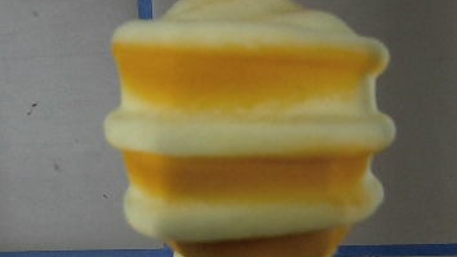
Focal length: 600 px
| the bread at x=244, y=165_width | 2.4 in |
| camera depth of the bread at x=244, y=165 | 4.7 in |
